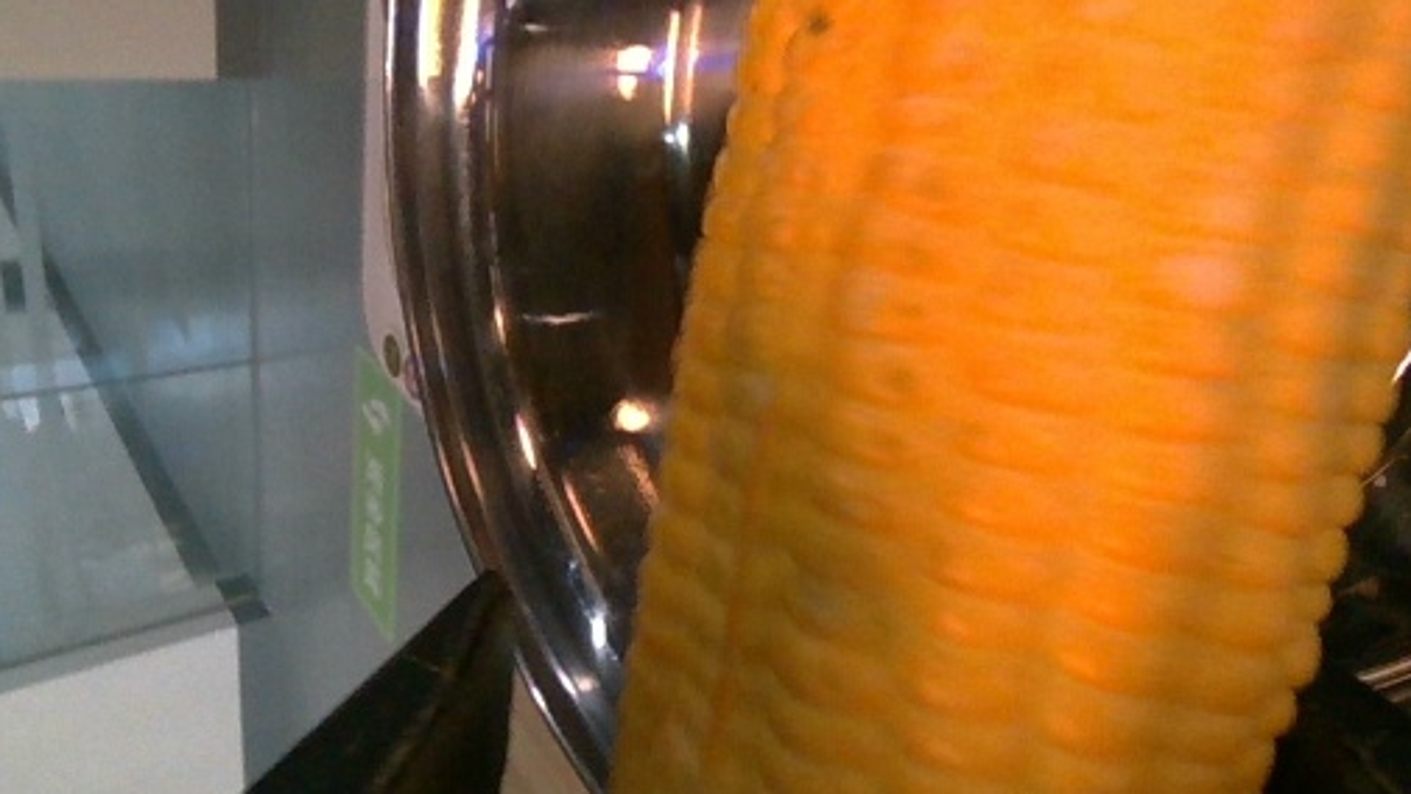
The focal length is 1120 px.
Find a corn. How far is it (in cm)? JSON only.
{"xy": [1063, 356], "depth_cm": 6.7}
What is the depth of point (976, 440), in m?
0.07
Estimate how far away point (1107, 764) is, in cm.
7.1
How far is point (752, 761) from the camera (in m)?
0.08
